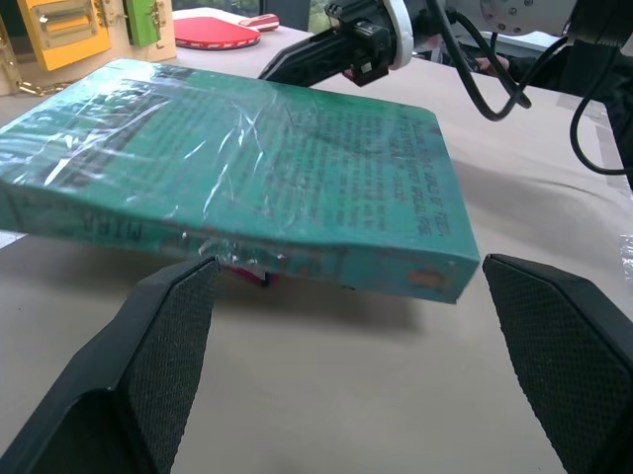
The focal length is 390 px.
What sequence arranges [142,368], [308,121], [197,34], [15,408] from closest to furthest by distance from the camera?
[142,368] → [15,408] → [308,121] → [197,34]

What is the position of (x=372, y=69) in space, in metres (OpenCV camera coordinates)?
(0.039, -0.120, 0.273)

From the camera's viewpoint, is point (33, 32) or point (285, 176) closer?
point (285, 176)

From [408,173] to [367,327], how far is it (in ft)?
0.271

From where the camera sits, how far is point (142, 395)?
0.199 feet

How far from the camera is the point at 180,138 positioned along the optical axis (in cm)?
20.1

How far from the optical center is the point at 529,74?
0.309 metres

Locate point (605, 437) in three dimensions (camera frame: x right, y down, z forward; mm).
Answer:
(46, 32, 61)

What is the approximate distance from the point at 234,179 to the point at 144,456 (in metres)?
0.136

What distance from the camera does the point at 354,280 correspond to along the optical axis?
166 mm

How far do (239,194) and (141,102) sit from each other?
0.335 ft

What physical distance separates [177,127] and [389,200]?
119 mm

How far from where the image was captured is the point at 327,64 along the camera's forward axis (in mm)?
269

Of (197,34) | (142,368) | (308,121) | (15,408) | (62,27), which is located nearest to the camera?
(142,368)

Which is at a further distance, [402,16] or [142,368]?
[402,16]

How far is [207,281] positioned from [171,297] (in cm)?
2.0

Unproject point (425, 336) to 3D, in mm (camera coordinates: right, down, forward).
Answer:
(56, 50, 199)

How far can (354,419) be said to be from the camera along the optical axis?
161mm

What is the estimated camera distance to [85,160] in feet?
0.574

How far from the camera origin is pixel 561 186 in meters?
0.348

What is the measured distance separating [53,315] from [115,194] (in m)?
0.070

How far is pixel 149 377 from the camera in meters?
0.063

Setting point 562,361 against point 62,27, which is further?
point 62,27
